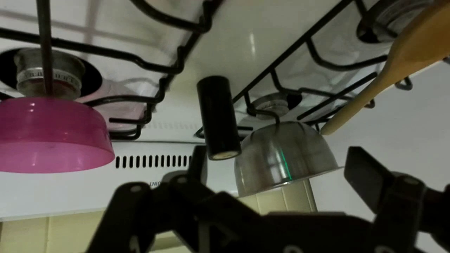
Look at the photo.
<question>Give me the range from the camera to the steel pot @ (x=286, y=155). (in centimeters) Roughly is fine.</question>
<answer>35</answer>
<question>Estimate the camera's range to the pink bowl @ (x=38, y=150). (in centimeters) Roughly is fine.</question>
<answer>26</answer>
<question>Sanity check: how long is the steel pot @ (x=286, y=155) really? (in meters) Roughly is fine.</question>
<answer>0.14</answer>
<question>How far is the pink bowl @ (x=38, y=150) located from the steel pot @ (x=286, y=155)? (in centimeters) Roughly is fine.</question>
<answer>29</answer>
